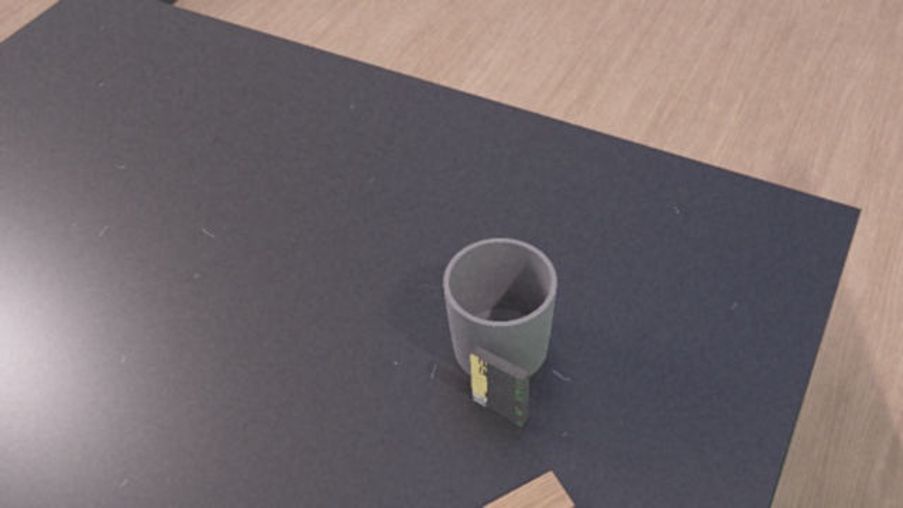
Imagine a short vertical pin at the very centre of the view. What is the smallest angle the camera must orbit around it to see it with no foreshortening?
Approximately 49 degrees

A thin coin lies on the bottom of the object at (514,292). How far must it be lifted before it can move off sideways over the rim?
Approximately 83mm

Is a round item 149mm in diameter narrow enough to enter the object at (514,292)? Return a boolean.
False

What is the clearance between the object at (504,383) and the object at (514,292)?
Approximately 6mm

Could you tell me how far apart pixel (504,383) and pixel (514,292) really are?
Approximately 108mm

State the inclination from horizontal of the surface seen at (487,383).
Approximately 90 degrees

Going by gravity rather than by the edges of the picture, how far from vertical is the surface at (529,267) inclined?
Approximately 2 degrees

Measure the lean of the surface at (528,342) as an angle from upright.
Approximately 3 degrees

